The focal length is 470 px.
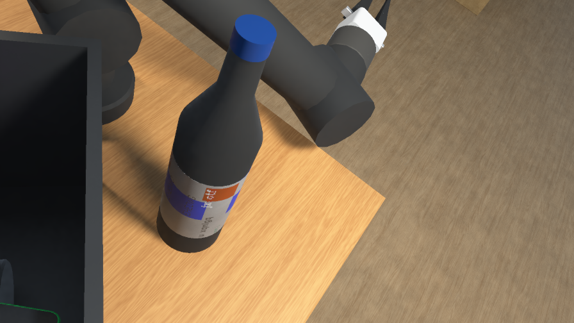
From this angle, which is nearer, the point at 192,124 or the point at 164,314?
the point at 192,124

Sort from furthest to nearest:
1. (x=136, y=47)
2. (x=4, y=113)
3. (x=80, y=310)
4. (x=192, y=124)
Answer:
(x=136, y=47)
(x=80, y=310)
(x=4, y=113)
(x=192, y=124)

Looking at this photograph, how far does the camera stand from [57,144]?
1.541ft

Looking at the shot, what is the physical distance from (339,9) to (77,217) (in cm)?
179.3

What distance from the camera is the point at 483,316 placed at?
1425 mm

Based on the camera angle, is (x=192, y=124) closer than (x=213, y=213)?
Yes

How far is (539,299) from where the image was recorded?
153.1cm

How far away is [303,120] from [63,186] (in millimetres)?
299

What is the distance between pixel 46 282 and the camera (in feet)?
1.549

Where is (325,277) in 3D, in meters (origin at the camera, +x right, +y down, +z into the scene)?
(0.048, 0.143, 0.578)

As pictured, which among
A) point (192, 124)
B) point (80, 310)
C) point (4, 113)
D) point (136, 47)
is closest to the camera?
point (192, 124)

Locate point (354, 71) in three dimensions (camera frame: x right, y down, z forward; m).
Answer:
(0.091, -0.122, 0.638)

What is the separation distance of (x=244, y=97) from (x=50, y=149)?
0.773 ft

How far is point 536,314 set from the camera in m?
1.492

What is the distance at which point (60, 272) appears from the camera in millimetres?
482

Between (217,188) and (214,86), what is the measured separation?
9.9 centimetres

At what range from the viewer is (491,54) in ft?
7.497

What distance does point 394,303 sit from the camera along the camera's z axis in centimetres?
135.2

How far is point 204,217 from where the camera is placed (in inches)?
18.58

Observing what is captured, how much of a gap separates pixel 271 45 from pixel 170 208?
0.744 feet

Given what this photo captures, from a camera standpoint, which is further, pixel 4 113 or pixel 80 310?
pixel 80 310

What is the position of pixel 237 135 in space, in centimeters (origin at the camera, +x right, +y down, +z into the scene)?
(-4.0, -2.1, 38.5)

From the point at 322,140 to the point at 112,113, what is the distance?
269 millimetres
